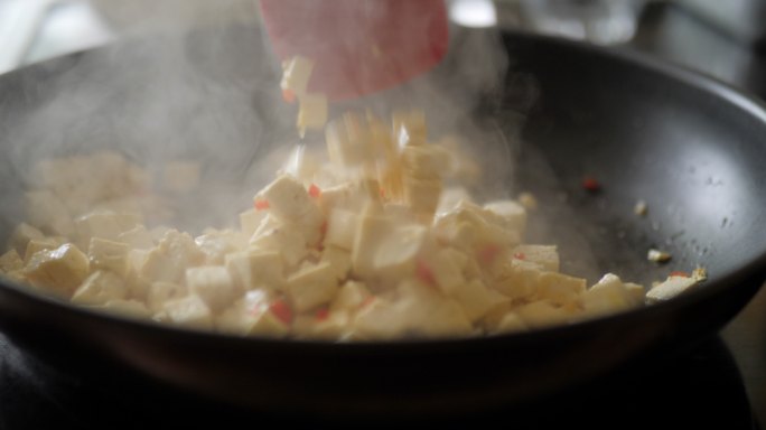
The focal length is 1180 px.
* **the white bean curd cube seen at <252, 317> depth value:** 31cm
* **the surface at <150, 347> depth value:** 26cm
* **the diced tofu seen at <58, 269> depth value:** 33cm
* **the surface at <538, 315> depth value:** 33cm
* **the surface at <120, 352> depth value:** 27cm
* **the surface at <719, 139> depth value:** 39cm
